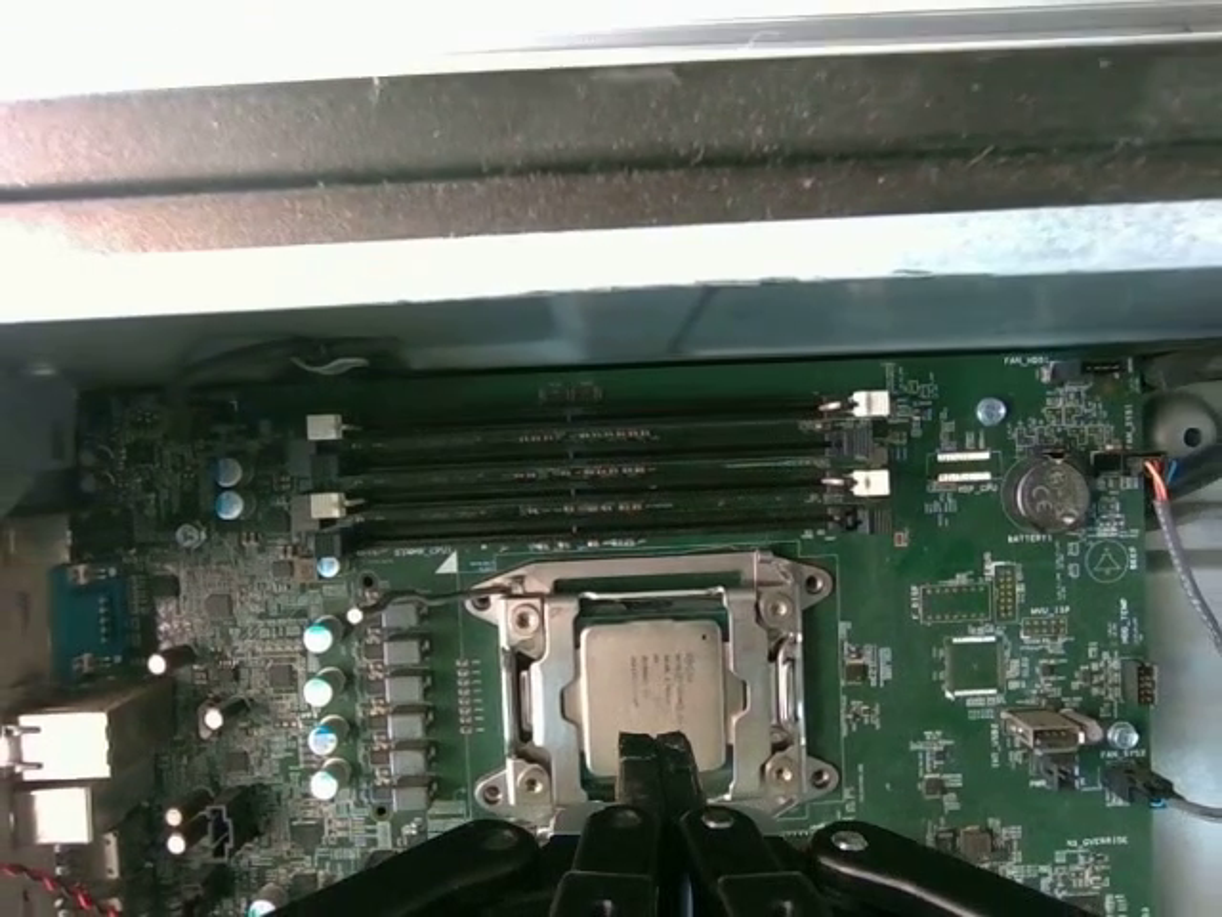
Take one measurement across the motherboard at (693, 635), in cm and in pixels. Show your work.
Physical size ~ 30.3 cm
Endpoints: (54, 635), (1144, 635)
Apparent size = 1144 - 54 = 1090 px
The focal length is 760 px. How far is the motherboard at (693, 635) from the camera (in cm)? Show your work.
Distance = focal length * physical size / apparent size = 760 * 30.3 / 1090 = 21.1 cm
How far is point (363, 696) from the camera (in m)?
0.21
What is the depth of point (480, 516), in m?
0.21
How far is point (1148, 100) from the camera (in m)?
0.06
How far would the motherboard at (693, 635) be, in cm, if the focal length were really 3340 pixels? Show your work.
Distance = focal length * physical size / apparent size = 3340 * 30.3 / 1090 = 92.8 cm
